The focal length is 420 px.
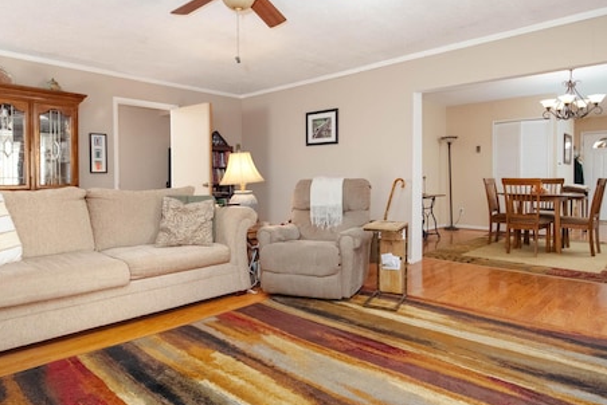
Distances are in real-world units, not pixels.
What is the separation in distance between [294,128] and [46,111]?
2.99m

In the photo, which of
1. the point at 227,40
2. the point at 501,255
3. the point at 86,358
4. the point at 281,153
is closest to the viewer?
the point at 86,358

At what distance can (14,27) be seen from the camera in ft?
11.6

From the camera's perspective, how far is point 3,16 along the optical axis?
329cm

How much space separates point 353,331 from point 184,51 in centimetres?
328

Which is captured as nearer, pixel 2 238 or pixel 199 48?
pixel 2 238

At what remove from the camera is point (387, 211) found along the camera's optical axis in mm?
4605

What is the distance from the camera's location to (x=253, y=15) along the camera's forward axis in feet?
11.0

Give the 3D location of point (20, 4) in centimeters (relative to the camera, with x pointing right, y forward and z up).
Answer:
(-215, 306, 150)

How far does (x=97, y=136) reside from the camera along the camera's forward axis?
4950mm

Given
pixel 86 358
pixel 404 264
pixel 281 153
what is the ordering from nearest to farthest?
pixel 86 358 → pixel 404 264 → pixel 281 153

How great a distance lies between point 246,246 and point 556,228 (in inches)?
146

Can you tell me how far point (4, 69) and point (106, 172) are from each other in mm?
1491

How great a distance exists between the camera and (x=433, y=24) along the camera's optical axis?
11.8ft

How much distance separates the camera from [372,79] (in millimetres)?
4883

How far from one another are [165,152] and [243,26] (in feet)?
14.1

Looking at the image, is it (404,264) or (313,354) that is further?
(404,264)

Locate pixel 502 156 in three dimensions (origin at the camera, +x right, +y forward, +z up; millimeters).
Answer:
(3495, 7348, 822)

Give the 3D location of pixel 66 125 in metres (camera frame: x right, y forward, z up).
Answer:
(-2.56, 4.41, 0.84)

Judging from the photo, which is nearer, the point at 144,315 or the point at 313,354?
the point at 313,354

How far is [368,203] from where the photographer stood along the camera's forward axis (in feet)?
13.1

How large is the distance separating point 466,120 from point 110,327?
6.89m

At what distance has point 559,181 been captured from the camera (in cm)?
505
